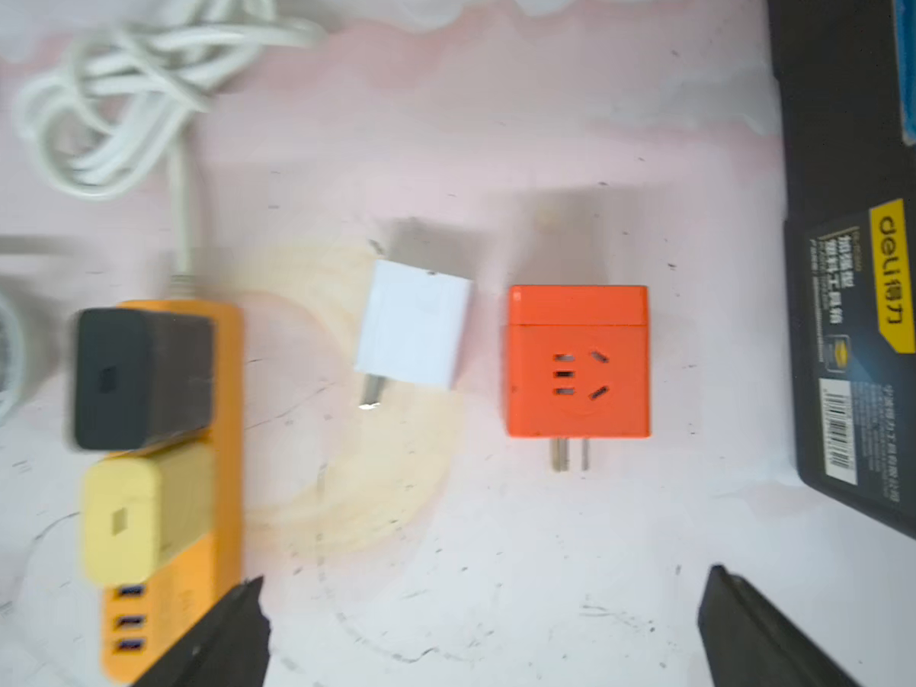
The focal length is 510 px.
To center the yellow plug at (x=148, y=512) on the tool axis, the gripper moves 126 mm to the left and 59 mm down.
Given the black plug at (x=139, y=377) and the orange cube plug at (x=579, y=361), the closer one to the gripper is the orange cube plug.
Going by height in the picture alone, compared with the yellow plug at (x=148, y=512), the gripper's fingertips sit lower.
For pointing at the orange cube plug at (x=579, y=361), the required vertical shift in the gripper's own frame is down.
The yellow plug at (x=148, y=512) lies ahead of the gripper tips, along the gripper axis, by 78 mm.
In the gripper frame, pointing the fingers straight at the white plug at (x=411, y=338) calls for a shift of 34 mm to the left and 29 mm down.
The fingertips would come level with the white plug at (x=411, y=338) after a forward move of 151 mm.
